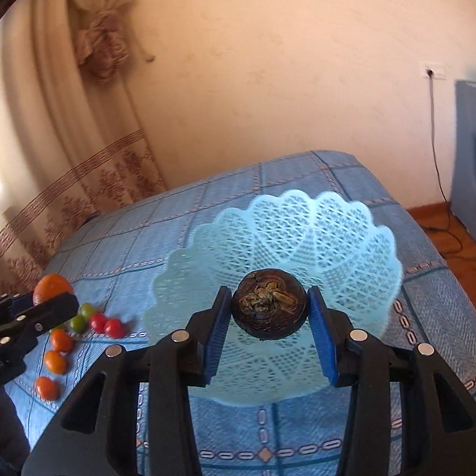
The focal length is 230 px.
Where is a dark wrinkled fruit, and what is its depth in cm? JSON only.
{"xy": [268, 299], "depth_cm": 10.6}
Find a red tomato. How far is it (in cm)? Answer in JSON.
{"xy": [115, 330], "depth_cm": 21.3}
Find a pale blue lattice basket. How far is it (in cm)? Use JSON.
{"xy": [326, 240], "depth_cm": 22.5}
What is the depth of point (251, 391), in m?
0.12
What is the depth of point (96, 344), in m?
0.22
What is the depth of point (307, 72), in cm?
83.3
